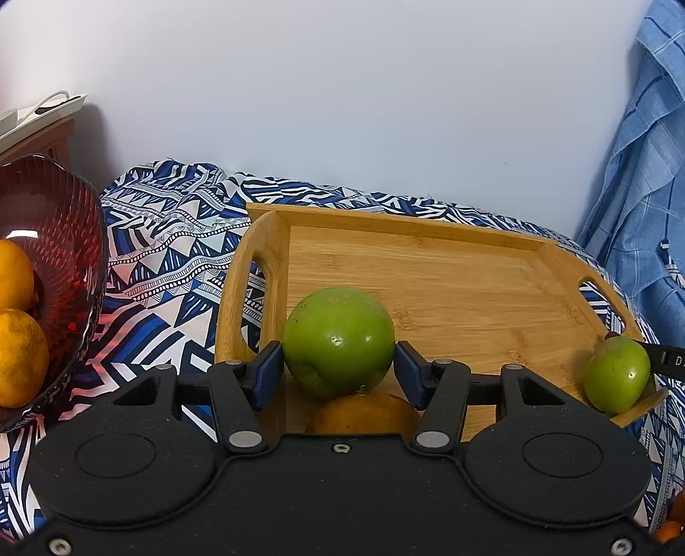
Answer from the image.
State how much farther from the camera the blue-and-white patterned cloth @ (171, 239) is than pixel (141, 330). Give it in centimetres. 7.8
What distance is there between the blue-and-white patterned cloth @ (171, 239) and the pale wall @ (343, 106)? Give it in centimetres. 28.9
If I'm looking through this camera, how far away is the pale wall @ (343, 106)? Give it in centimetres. 40.2
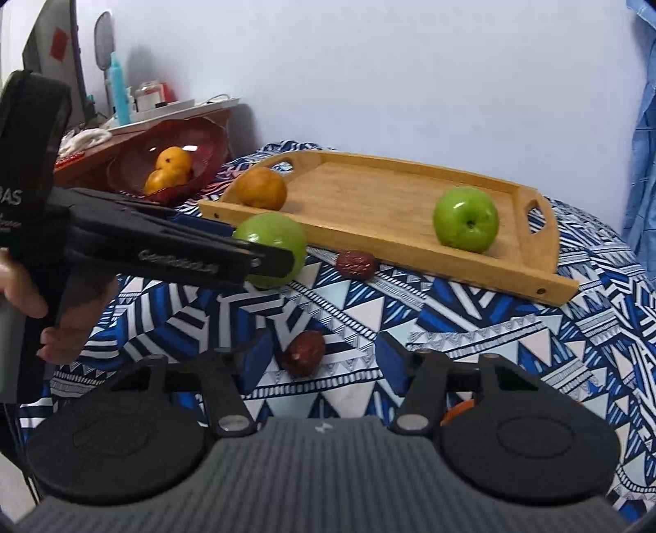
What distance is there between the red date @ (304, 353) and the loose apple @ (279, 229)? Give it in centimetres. 9.0
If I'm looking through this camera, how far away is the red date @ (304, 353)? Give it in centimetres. 16.5
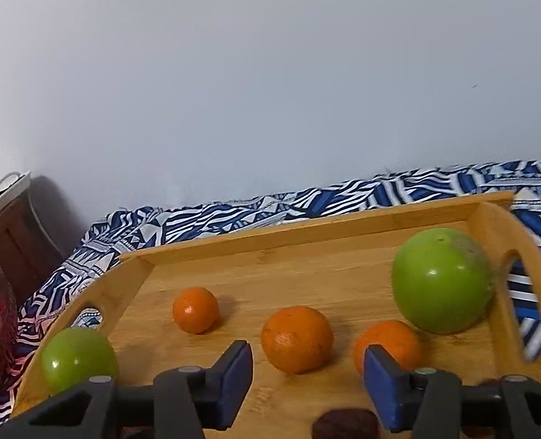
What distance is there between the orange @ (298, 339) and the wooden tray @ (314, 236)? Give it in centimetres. 13.5
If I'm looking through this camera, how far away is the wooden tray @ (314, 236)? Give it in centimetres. 33.8
